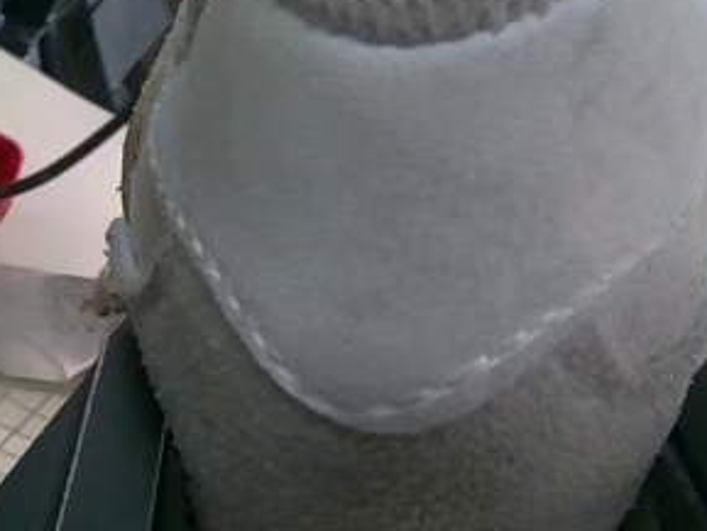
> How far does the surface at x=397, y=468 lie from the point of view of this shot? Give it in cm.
6.2cm, roughly.
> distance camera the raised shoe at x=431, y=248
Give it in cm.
5.9cm or so.
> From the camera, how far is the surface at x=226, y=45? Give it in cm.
It's 6.2cm away.
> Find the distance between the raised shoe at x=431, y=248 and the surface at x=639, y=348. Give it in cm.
~1.6cm
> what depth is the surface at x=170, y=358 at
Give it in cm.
Maybe 6.7cm.
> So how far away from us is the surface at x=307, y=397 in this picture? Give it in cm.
About 6.0cm from the camera.
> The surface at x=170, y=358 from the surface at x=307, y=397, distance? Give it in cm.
The distance is about 1.2cm.
